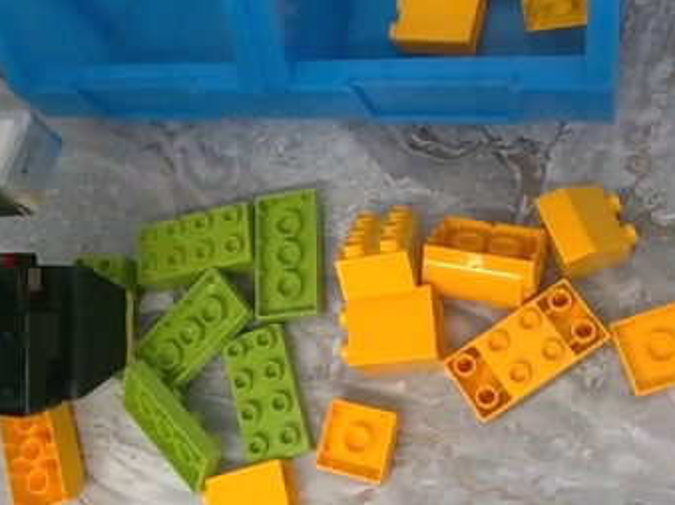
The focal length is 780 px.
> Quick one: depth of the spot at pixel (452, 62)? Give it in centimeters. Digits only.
33.6
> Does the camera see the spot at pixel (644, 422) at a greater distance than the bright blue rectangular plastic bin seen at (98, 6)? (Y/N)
N
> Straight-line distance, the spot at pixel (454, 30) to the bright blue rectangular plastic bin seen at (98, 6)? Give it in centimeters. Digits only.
21.4
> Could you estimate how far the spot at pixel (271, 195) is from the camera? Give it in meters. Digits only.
0.393
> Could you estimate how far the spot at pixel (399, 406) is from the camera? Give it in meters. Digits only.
0.355
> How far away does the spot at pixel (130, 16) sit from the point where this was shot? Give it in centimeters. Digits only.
47.3
